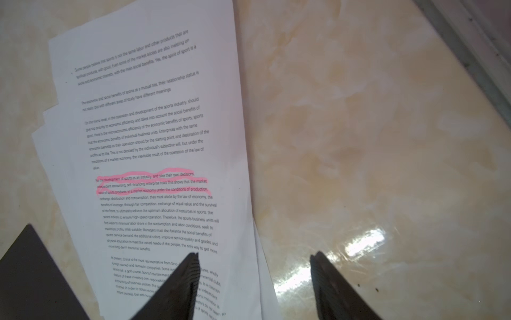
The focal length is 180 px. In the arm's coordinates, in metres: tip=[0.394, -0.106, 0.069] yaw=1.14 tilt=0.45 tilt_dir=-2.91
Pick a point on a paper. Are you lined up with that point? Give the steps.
Paper: at (148, 126)
Going straight down, the gripper lands at: (270, 218)
Offset right in the image ≈ -0.118 m
Offset up in the image ≈ 0.071 m
Image right, in the arm's axes = (cos(yaw), sin(yaw)) = (cos(1.14), sin(1.14)) = (0.418, 0.909)
Image up, in the arm's axes = (-sin(yaw), cos(yaw)) = (-0.909, 0.418)
Move = offset right × image right + offset up × image up = -0.118 × (0.418, 0.909) + 0.071 × (-0.909, 0.418) = (-0.114, -0.078) m
New position = tip + move = (0.394, -0.106) + (-0.114, -0.078) = (0.280, -0.184) m
Distance to move = √((-0.114)² + (-0.078)²) = 0.138 m
Lined up (within 0.02 m)? 0.138 ≥ 0.02, so no
